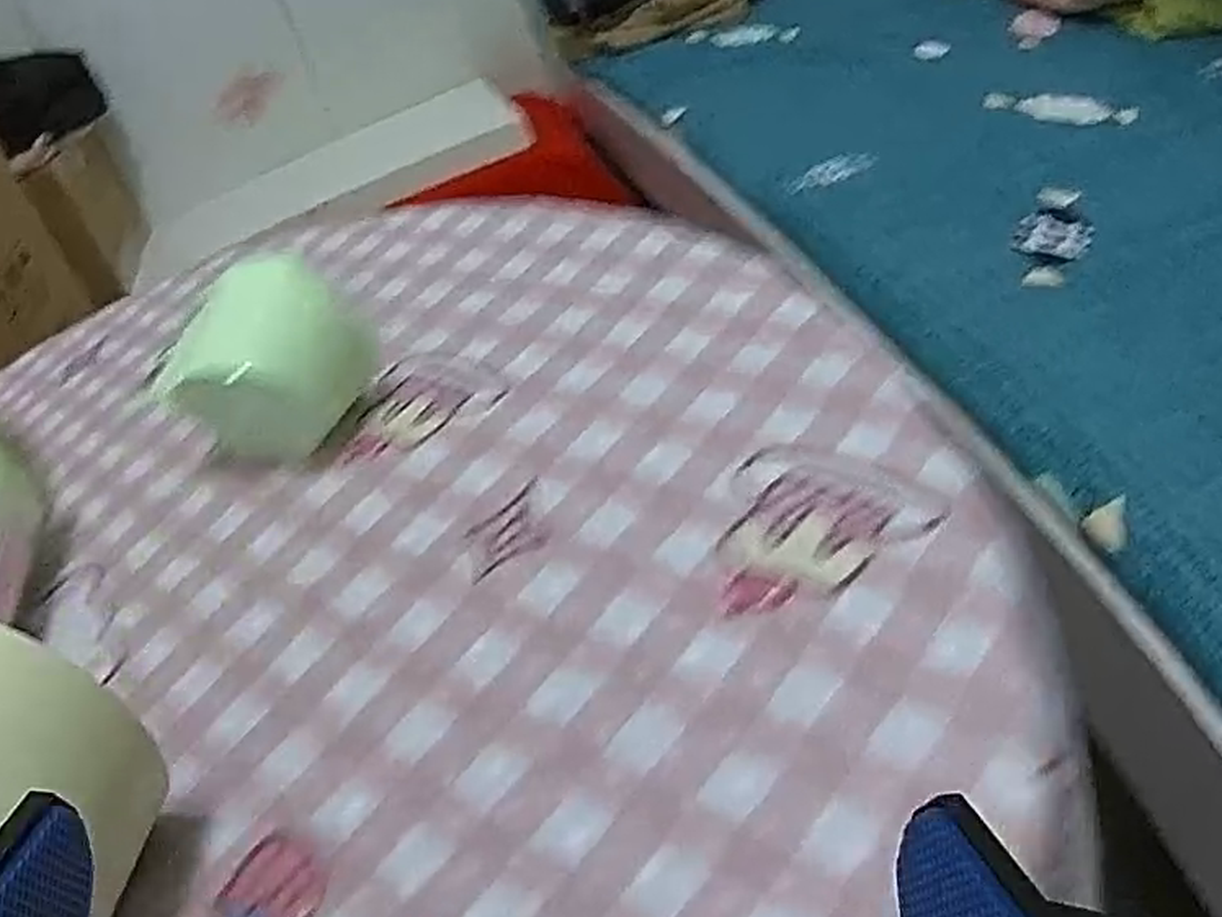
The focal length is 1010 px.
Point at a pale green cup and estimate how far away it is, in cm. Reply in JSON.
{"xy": [273, 355], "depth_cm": 29.6}
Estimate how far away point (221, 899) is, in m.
0.214
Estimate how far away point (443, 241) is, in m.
0.419
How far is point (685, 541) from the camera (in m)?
0.244
